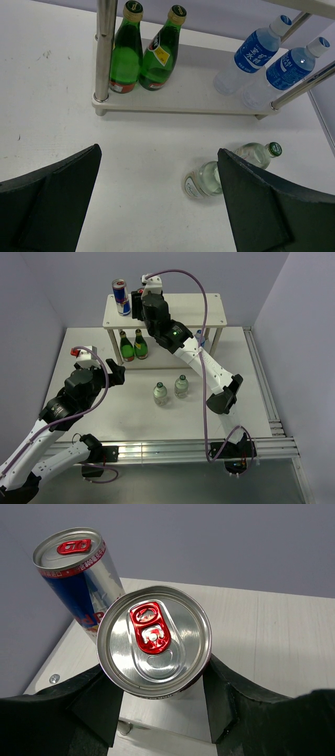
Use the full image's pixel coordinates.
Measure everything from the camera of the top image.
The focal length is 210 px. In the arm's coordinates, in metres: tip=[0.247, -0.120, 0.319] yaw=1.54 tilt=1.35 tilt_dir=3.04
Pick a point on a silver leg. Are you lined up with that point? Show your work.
Silver leg: pixel (105, 47)
Where the gripper would land if lowered straight down: (113, 200)
Offset right in the picture ≈ -0.058 m
Offset up in the picture ≈ 0.179 m
Picture right, in the arm's axes = (cos(yaw), sin(yaw)) = (cos(1.54), sin(1.54)) = (0.031, 1.000)
Picture up, in the arm's axes = (-sin(yaw), cos(yaw)) = (-1.000, 0.031)
Move = offset right · picture right + offset up · picture up = -0.058 · (0.031, 1.000) + 0.179 · (-1.000, 0.031) = (-0.181, -0.052) m
Target = tip + move = (0.247, -0.120) + (-0.181, -0.052) = (0.066, -0.172) m
Length of the move = √((-0.181)² + (-0.052)²) = 0.188 m
Lined up (within 0.02 m)? 0.188 ≥ 0.02, so no
